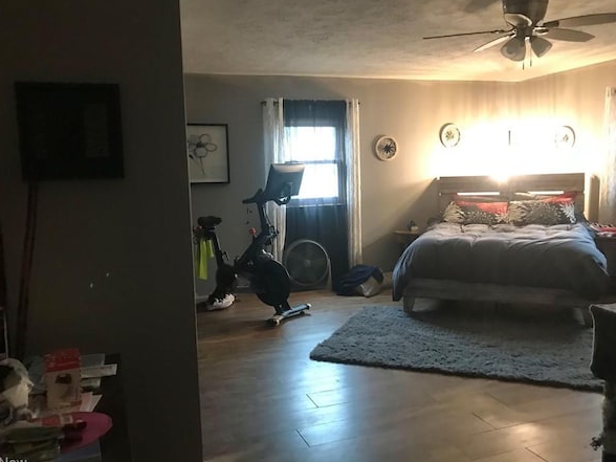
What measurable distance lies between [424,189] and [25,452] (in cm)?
568

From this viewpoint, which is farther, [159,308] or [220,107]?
[220,107]

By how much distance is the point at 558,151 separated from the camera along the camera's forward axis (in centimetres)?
614

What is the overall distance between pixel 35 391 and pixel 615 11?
4160 millimetres

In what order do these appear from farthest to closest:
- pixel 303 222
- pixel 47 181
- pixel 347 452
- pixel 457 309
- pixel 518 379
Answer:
1. pixel 303 222
2. pixel 457 309
3. pixel 518 379
4. pixel 347 452
5. pixel 47 181

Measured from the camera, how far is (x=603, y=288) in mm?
4073

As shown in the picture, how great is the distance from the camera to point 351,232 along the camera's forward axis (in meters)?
6.03

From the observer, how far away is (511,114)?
21.5ft

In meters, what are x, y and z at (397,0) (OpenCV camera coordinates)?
(0.56, -1.44, 3.30)

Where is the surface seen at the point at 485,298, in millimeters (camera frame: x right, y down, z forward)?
(1473, 556, 4434)

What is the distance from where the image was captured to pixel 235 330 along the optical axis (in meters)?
4.42

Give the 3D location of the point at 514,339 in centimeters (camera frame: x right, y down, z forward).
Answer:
(153, 80, 395)

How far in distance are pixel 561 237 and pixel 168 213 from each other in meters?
3.55

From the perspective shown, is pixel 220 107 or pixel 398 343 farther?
pixel 220 107

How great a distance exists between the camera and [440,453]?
2.48 metres

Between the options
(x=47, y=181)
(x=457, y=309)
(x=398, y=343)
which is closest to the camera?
(x=47, y=181)

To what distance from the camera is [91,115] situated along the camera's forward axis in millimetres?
2013

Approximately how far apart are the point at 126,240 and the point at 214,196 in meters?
3.51

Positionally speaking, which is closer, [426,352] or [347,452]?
[347,452]

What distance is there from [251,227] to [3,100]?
386 centimetres

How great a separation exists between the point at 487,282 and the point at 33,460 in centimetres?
386

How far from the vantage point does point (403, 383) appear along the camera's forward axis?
3.27 meters

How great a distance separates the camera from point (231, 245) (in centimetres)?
570
